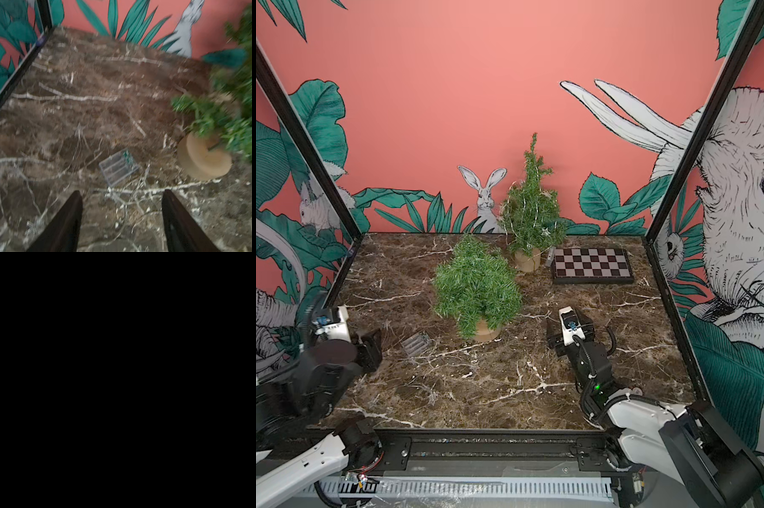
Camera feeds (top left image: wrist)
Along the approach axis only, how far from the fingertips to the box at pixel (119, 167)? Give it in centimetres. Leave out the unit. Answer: 19.6
